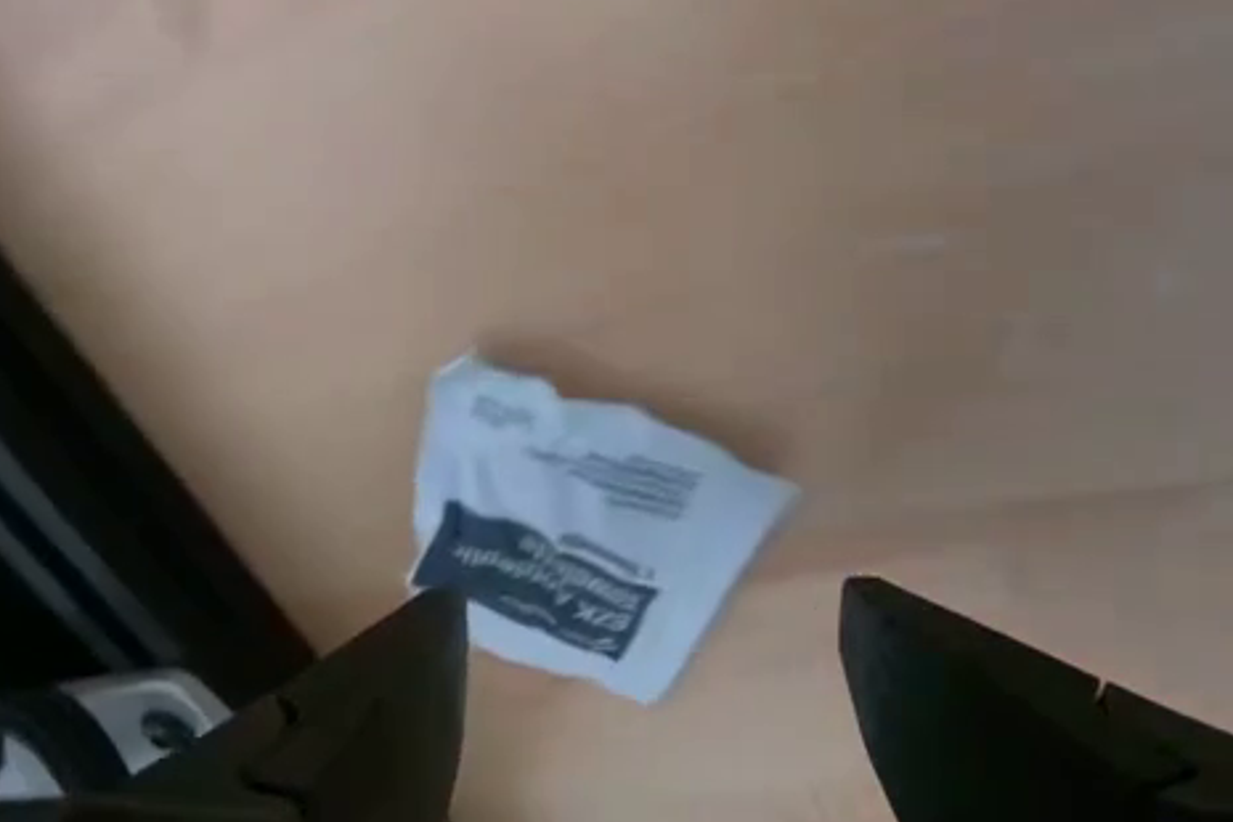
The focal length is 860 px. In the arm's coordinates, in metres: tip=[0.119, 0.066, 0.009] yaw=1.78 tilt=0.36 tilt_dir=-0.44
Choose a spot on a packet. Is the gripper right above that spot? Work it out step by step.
Packet: pixel (589, 528)
Going straight down, the gripper lands at: (667, 523)
Gap right in the picture ≈ -0.011 m
Gap up in the picture ≈ -0.004 m
Picture right, in the arm's axes = (cos(yaw), sin(yaw)) = (cos(1.78), sin(1.78)) = (-0.208, 0.978)
Picture up, in the arm's axes = (-sin(yaw), cos(yaw)) = (-0.978, -0.208)
Move = gap right × picture right + gap up × picture up = -0.011 × (-0.208, 0.978) + (-0.004) × (-0.978, -0.208) = (0.006, -0.010) m
New position = tip + move = (0.119, 0.066) + (0.006, -0.010) = (0.125, 0.056) m
Length of the move = √(0.006² + (-0.010)²) = 0.012 m
Lined up (within 0.02 m)? 0.012 < 0.02, so yes
